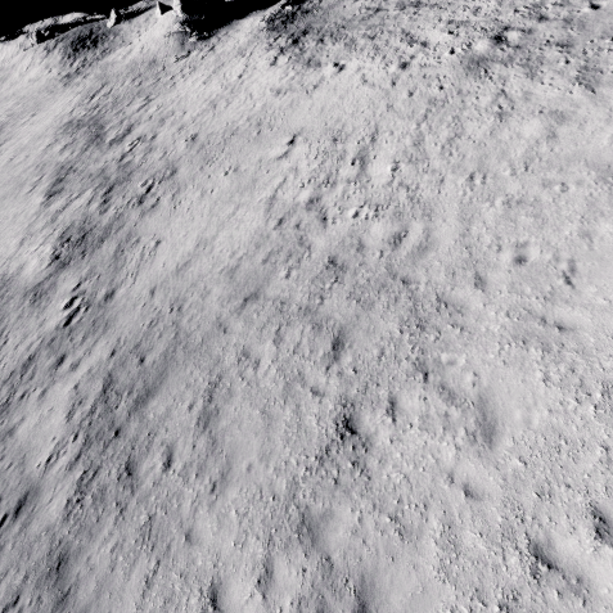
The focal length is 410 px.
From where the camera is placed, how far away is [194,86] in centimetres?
3287

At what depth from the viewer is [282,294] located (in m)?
13.5

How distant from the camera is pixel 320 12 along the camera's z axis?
36866 mm

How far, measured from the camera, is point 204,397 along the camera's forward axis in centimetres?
1177

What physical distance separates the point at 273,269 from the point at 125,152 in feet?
63.6

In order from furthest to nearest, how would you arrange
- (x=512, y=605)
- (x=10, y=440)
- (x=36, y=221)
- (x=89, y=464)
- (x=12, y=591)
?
(x=36, y=221) > (x=10, y=440) > (x=89, y=464) > (x=12, y=591) > (x=512, y=605)

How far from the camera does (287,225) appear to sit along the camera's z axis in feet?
52.4

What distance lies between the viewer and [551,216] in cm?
1116

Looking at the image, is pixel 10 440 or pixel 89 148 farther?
pixel 89 148

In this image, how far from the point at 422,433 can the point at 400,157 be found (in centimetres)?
1125

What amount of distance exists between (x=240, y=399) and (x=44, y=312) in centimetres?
1130

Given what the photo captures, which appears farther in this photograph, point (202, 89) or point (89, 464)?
point (202, 89)

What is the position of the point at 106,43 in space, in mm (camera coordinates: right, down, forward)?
(-32732, -43143, 63872)

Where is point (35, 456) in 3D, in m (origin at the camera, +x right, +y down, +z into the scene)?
(-7.76, 4.24, 12.23)

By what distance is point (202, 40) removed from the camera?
42.6 metres

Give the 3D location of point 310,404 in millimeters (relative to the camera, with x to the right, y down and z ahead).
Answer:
(101, 2385, 10487)

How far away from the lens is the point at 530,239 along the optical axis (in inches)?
433

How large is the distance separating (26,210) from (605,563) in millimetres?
31911

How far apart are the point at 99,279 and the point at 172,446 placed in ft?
32.8

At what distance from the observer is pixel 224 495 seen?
9.61 meters

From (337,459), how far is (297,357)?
3115 millimetres

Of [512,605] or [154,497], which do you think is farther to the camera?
[154,497]

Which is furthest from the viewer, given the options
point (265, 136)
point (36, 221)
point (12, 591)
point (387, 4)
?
point (387, 4)
